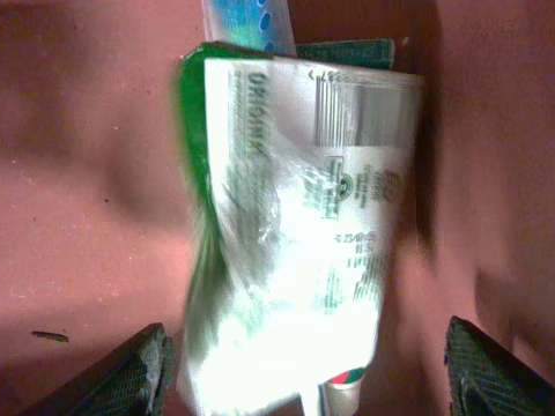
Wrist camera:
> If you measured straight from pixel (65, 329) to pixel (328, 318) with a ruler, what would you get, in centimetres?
Around 12.7 centimetres, point to point.
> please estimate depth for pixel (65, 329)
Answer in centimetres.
Estimated at 16.2 centimetres.
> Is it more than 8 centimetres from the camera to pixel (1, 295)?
Yes
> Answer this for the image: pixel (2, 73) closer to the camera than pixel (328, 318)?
No
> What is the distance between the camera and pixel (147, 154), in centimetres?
13.2 centimetres, roughly.
